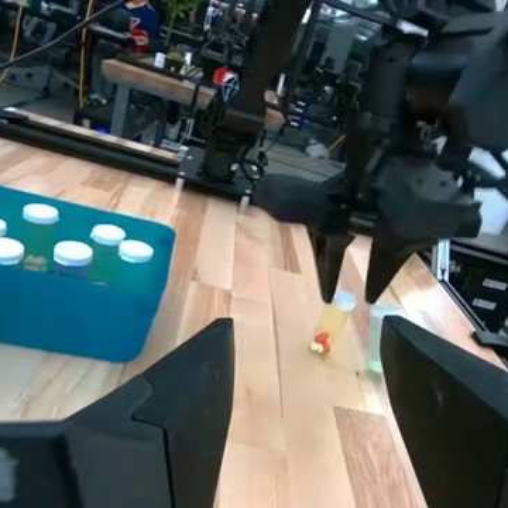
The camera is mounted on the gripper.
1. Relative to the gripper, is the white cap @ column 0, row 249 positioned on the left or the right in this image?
left
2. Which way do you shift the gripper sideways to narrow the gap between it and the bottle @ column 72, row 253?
left
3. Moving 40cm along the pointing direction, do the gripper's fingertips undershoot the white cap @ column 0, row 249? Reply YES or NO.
NO
